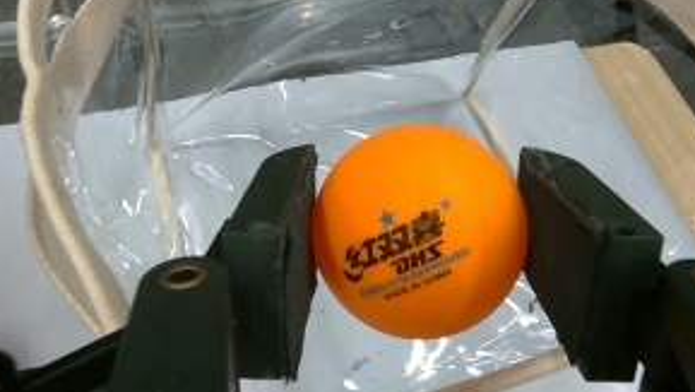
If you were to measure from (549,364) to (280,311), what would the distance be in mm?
62

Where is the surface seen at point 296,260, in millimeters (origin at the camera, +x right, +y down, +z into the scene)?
(-7, 10, 79)

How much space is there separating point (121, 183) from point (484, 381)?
0.951ft

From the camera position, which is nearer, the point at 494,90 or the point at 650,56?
the point at 494,90

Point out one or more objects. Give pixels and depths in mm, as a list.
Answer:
- orange ping-pong ball (419, 232): 73 mm

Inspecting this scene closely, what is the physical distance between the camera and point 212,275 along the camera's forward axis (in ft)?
0.228

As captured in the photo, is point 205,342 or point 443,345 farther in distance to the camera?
point 443,345

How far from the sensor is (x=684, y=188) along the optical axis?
0.406 m

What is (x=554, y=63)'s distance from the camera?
0.427 metres

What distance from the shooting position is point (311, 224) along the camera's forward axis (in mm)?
88

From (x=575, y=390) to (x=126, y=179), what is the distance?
0.307 meters

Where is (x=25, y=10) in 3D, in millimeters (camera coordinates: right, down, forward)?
(-78, -45, 127)

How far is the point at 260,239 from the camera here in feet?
0.230

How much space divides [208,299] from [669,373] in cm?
5.8

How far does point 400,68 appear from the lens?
0.399m

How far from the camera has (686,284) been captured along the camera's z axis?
0.064 meters

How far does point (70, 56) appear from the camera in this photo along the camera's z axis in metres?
0.172

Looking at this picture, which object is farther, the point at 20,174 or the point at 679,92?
the point at 679,92
